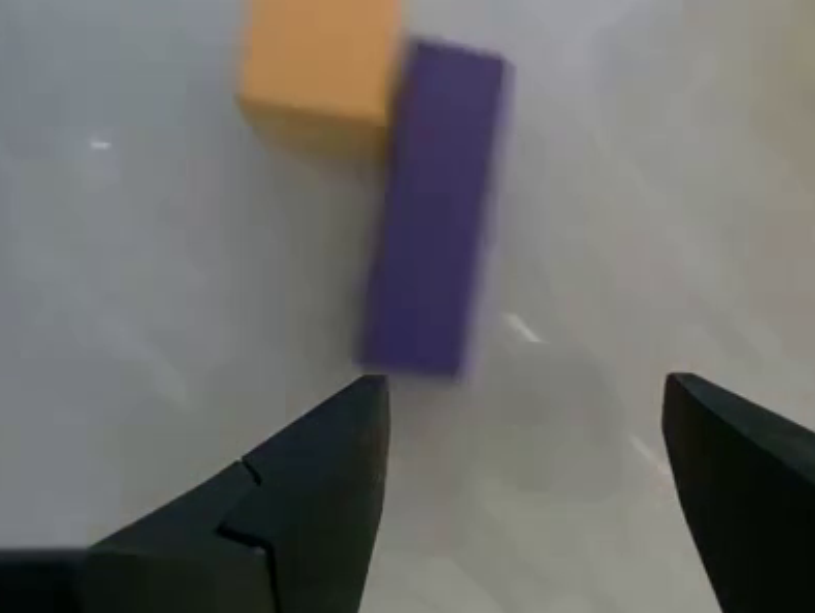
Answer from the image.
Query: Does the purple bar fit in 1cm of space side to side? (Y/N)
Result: N.
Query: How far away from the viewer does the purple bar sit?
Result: 14.6cm.
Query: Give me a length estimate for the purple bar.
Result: 7.2cm.
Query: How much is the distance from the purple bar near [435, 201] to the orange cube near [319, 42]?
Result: 4.0cm.
